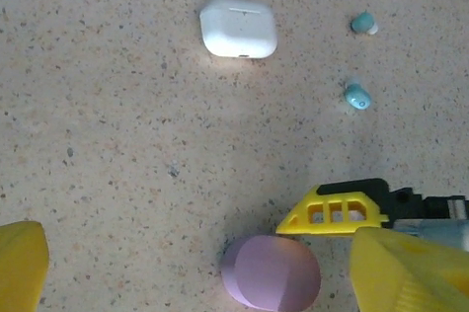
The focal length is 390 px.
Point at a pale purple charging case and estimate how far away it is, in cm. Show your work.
Position in the image: (270, 273)
Edges: (221, 273), (320, 273)
Span in the image = 320 - 221 = 99 px
Physical span ~ 5.9 cm
Distance = focal length * physical span / span in the image = 390 * 5.9 / 99 = 23.2 cm
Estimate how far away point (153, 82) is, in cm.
25.7
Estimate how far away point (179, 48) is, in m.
0.27
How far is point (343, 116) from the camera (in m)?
0.31
